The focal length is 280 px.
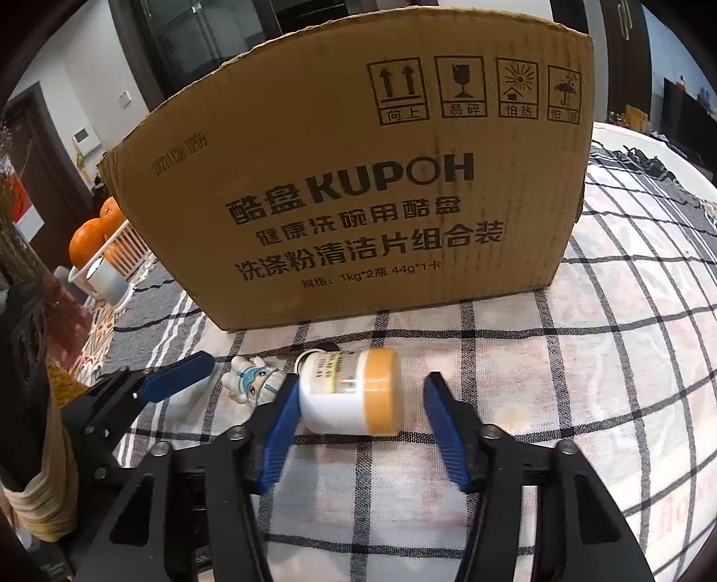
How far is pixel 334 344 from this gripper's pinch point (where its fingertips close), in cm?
3.9

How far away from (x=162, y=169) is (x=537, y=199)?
162 millimetres

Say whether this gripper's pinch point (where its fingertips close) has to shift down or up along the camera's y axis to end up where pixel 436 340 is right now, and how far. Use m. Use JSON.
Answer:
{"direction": "up", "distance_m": 0.019}

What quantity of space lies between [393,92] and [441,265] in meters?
0.085

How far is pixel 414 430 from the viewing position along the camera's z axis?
0.123 m

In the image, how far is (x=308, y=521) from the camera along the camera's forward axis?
10.4 centimetres

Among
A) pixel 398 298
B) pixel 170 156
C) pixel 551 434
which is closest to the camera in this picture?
pixel 170 156

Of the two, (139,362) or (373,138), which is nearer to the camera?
(373,138)

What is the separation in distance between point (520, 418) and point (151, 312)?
1.111 ft

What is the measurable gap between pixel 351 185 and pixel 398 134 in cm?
2.7

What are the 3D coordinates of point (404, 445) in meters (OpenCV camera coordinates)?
(0.020, 0.066, 0.120)

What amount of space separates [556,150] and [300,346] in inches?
6.74

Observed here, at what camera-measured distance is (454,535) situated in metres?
0.087

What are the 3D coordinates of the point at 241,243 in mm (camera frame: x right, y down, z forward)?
(-57, -31, 119)

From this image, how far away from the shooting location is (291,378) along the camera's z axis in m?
0.114

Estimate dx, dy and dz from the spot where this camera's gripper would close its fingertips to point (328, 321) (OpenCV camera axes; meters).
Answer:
(-0.023, -0.028, 0.046)

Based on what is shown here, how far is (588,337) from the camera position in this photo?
12.3 cm

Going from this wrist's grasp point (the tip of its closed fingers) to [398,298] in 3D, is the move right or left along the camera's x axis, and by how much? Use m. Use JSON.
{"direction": "right", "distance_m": 0.019}

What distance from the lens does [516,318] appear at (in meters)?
0.144

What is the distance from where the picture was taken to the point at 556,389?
11.4 centimetres

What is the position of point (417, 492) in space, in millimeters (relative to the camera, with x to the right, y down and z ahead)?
(25, 84, 104)

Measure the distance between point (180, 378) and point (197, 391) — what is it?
26mm

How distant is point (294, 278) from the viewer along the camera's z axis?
13.9 centimetres

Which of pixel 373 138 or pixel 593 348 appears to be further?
pixel 593 348

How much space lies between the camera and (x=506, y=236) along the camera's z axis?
114 mm

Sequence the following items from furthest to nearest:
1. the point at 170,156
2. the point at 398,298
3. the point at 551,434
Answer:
the point at 398,298 > the point at 551,434 > the point at 170,156

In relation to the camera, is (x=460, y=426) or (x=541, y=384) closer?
(x=460, y=426)
